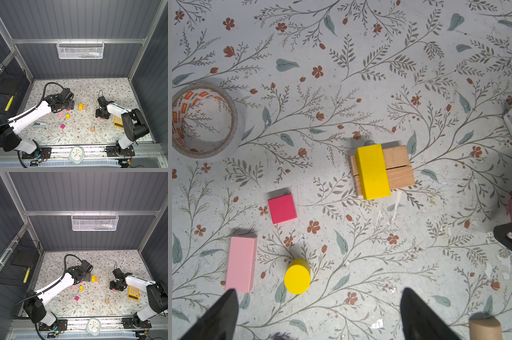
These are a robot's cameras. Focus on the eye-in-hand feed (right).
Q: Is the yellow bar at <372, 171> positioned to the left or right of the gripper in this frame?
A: Should be right.
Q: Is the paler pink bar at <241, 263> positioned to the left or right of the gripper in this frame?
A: Should be left.
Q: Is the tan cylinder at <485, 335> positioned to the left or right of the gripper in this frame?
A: Should be right.
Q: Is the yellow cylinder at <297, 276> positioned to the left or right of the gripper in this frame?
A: Should be left.
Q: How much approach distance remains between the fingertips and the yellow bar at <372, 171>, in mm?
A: The yellow bar at <372, 171> is 167 mm ahead.
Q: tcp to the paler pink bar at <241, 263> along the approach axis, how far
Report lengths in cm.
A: Still 12.1 cm.
